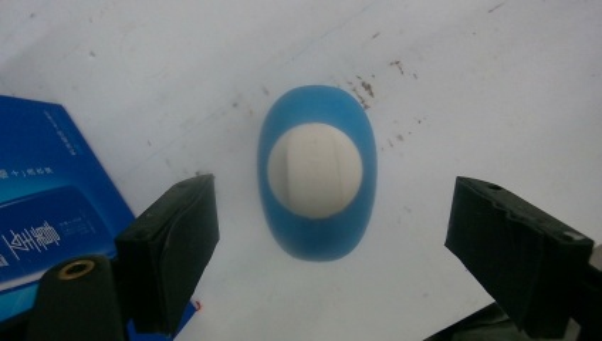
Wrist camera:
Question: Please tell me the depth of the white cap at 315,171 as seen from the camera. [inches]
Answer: 4.0 in.

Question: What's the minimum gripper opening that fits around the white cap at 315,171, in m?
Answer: 0.032 m.

